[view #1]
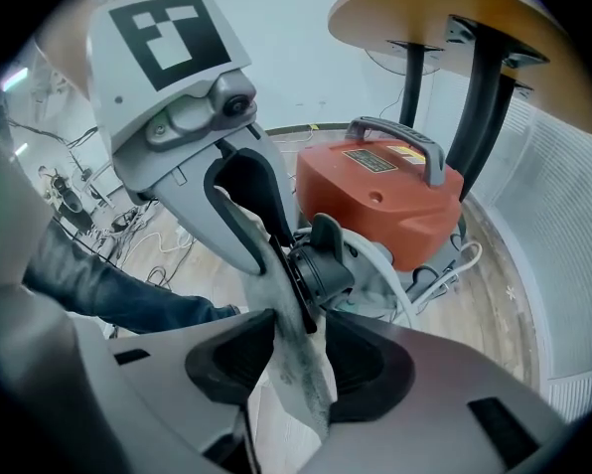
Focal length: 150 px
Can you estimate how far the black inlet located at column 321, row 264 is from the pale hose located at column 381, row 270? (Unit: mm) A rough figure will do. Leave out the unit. 50
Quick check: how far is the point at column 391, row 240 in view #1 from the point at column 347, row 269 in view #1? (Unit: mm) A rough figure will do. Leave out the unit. 49
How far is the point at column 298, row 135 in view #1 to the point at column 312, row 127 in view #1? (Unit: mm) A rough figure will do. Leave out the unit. 241
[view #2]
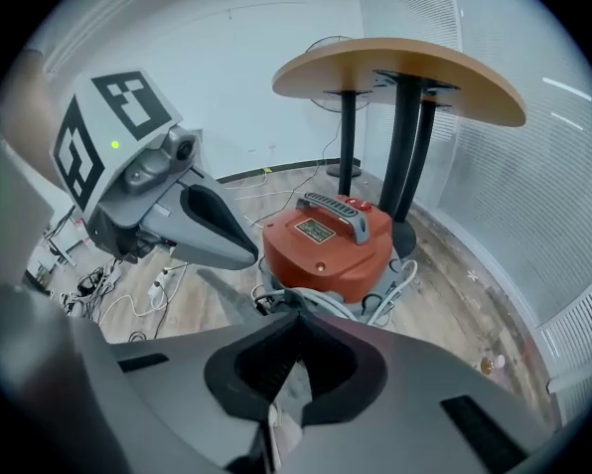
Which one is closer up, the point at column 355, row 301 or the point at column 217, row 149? point at column 355, row 301
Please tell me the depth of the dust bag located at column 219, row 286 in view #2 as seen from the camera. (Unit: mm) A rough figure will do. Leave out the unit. 672
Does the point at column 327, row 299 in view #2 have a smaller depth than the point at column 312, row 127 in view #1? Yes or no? yes
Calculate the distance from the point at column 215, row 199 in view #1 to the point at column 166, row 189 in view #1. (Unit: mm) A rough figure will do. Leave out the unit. 30
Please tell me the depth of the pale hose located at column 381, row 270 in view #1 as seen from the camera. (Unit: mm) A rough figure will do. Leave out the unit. 107
